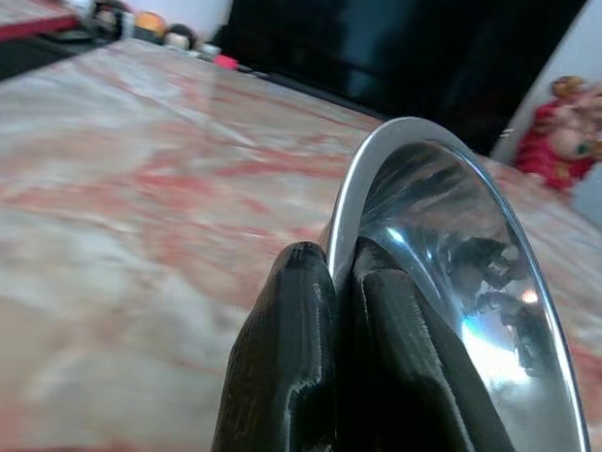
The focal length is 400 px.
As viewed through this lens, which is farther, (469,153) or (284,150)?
(284,150)

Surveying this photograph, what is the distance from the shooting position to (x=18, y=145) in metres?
0.297

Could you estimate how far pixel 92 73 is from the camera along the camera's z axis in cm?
48.2

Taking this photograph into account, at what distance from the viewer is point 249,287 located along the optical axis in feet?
0.811

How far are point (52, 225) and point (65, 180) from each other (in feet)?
0.183

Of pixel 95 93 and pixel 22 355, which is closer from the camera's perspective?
pixel 22 355

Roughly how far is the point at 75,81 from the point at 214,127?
0.532ft

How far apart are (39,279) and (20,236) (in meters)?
0.038

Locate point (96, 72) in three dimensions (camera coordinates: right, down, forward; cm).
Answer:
(-25.6, -19.2, 49.1)

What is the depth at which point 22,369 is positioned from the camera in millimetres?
159

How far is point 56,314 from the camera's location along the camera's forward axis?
0.608ft

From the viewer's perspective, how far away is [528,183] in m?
0.806

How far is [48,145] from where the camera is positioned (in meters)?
0.311

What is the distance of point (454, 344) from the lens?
0.063 m

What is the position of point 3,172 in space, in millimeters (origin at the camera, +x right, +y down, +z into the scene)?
(-200, -36, 263)

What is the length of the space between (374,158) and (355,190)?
0.63 inches

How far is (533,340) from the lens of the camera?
185 millimetres

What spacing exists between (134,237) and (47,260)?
0.168ft

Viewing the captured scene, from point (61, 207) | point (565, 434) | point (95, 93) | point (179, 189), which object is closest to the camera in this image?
point (565, 434)

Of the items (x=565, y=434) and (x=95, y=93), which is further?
(x=95, y=93)

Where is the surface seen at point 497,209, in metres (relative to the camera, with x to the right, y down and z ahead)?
(0.091, -0.008, 0.181)

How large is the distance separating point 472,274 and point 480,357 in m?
0.040

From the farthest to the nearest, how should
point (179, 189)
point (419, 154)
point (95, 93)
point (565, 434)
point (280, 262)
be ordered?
point (95, 93), point (179, 189), point (565, 434), point (419, 154), point (280, 262)
